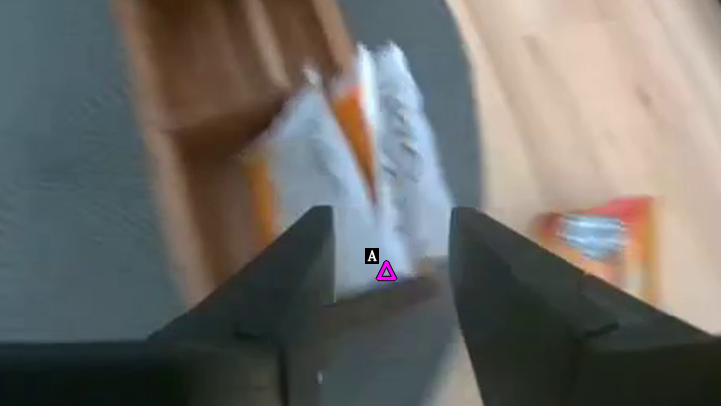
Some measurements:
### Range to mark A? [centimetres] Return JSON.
{"result_cm": 15.4}

